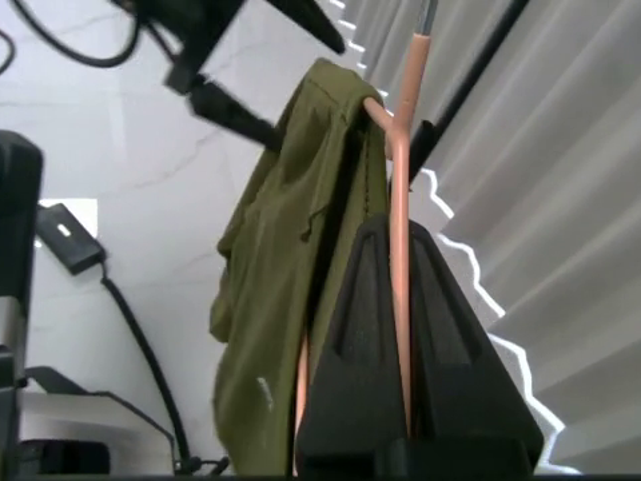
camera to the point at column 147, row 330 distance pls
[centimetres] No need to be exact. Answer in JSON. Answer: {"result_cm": 115}
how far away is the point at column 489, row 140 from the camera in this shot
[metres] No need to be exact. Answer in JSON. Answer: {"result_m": 1.43}
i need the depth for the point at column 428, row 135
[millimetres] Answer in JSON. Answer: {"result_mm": 764}
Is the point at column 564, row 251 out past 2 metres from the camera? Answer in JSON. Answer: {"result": false}
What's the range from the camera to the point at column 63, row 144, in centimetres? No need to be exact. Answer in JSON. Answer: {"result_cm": 142}
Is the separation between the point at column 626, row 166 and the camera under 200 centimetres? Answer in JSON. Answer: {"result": true}
